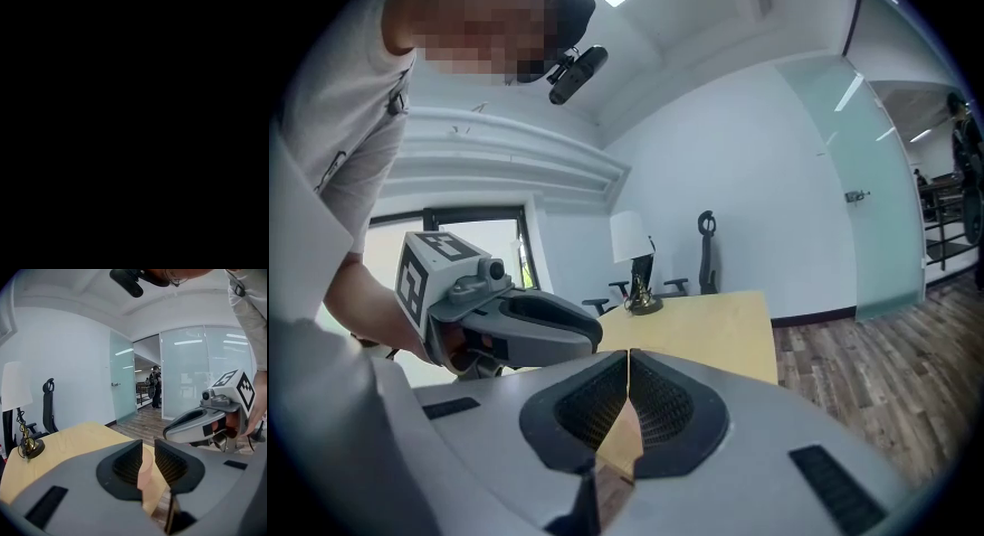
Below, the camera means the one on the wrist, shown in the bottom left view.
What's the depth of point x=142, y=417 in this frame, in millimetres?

2367 mm from the camera.

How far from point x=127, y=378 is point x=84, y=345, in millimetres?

1327 mm

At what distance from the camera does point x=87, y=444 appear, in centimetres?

The camera is 32.0 cm from point x=87, y=444.

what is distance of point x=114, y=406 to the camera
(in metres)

I'd estimate 1.992 m.

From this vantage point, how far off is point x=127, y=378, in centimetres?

Depth: 222.1 cm.

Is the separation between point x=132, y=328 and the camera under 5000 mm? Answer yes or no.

Yes

